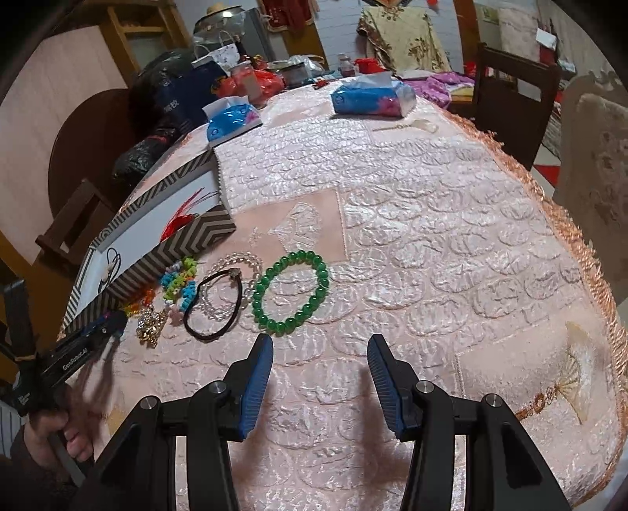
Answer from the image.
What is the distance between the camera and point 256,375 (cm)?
~9.2 cm.
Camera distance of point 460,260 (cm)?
~15.3 cm.
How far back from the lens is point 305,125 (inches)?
~15.1 in.
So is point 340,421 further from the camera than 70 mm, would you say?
Yes.
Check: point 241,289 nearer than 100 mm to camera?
No.
